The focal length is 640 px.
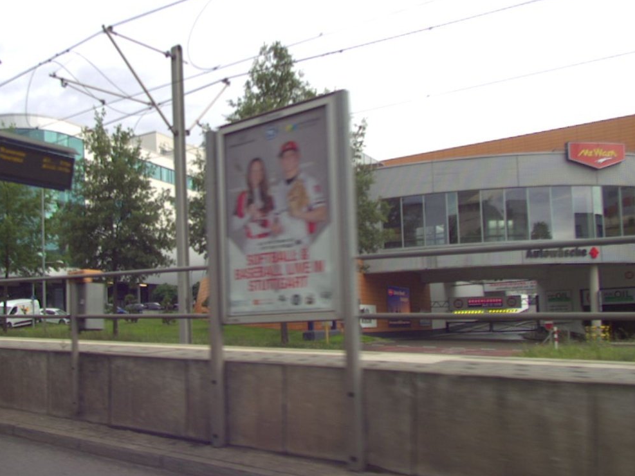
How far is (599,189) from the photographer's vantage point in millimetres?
44091

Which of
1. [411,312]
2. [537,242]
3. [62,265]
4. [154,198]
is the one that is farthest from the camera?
[62,265]

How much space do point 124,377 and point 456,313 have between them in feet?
12.2

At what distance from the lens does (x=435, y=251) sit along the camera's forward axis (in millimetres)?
5039

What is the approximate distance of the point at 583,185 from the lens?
43856 millimetres

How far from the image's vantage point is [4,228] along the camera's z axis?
39226 millimetres

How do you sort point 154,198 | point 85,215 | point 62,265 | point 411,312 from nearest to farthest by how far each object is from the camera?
point 411,312
point 85,215
point 154,198
point 62,265

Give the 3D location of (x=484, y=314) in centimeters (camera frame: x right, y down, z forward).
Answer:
(115, 53, 480)

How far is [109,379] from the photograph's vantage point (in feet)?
22.4

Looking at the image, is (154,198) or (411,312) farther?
(154,198)

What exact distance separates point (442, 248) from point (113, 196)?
34.6 meters

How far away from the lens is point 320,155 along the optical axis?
5.66 m

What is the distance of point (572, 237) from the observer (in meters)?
4.52

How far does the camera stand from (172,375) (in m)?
6.35

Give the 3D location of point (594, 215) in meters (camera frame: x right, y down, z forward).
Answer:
(16.81, -1.22, 43.74)

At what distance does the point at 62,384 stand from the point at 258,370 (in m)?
3.00

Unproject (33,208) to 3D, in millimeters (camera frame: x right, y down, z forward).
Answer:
(-19723, -2098, 42489)

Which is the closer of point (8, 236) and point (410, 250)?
point (410, 250)

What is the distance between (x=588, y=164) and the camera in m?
43.9

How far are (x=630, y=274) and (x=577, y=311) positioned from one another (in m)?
57.1

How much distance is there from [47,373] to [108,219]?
1121 inches

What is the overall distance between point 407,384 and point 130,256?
31.0 metres

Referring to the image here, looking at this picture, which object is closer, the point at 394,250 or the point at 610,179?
the point at 394,250
